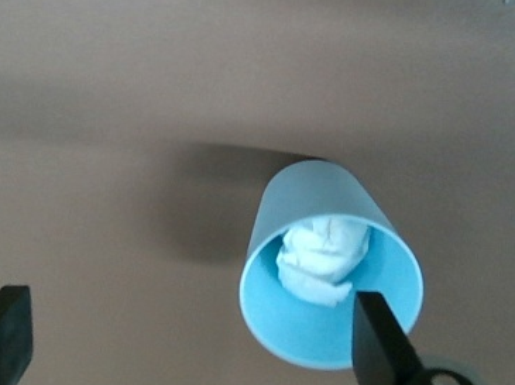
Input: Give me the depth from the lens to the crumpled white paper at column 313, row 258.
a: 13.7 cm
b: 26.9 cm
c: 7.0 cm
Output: b
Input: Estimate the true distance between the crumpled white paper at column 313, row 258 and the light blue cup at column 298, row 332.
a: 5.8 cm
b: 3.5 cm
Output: b
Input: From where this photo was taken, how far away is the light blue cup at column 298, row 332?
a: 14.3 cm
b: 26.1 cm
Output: b
